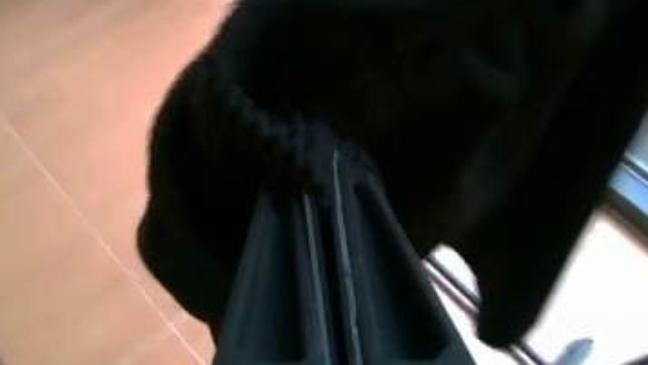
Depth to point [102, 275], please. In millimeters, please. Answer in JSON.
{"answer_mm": 1224}
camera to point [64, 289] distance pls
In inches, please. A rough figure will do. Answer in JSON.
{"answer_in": 47}
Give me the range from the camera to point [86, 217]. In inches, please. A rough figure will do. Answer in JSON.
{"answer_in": 50}
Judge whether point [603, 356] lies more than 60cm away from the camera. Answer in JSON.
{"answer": true}
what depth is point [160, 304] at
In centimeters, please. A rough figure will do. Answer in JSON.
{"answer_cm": 121}
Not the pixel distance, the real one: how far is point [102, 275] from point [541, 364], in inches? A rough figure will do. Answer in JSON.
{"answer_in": 37}
